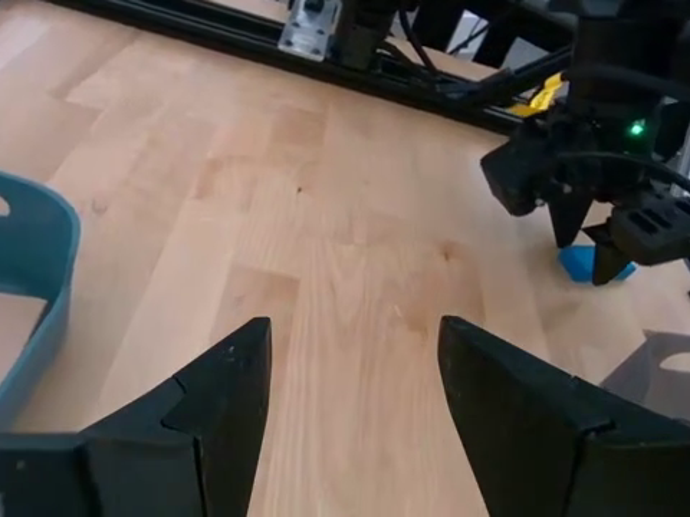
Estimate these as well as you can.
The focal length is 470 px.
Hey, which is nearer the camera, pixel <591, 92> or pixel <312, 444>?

Pixel <312, 444>

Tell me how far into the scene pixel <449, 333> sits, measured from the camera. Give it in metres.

0.100 m

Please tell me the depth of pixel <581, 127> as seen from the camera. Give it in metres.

0.320 m

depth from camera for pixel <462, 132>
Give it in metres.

0.530 m

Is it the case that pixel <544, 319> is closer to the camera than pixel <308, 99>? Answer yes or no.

Yes

